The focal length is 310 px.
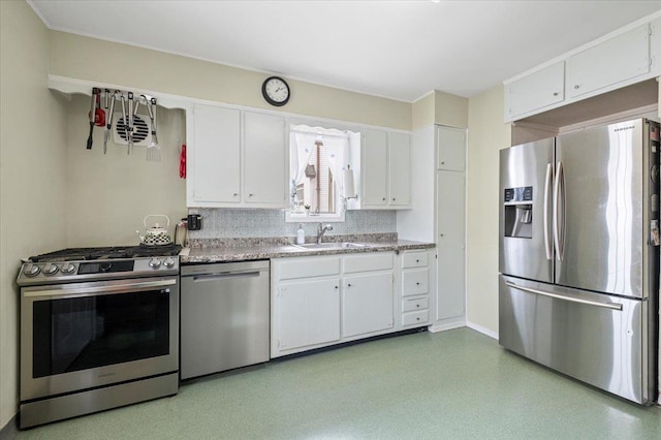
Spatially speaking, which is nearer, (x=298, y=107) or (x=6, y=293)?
(x=6, y=293)

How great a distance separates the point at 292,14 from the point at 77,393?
9.54 ft

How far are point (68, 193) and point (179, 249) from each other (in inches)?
40.1

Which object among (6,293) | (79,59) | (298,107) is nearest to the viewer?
(6,293)

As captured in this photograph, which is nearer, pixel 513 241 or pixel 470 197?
pixel 513 241

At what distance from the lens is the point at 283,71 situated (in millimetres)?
3047

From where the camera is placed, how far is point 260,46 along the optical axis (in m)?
2.61

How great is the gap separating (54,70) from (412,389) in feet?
11.8

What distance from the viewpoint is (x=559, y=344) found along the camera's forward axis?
8.21ft

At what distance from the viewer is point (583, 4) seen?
6.73ft

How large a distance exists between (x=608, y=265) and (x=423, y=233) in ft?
5.52

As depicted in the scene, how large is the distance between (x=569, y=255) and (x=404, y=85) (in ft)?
7.36

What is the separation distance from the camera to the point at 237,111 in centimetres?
288

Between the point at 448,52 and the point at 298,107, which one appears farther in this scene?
the point at 298,107

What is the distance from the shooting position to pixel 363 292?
3.13 meters

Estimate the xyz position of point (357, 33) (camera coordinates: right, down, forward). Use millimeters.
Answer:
(212, -1443, 2414)

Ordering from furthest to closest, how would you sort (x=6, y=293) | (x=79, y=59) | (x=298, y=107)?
(x=298, y=107)
(x=79, y=59)
(x=6, y=293)

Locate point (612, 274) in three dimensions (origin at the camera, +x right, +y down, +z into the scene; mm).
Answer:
(1997, 383, 2205)

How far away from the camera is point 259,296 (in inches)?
104

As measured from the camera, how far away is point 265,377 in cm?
252

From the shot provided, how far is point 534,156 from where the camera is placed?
2.69 m

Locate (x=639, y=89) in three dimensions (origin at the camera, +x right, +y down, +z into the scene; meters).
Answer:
(2.35, -0.99, 2.37)

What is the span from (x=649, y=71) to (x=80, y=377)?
14.4ft
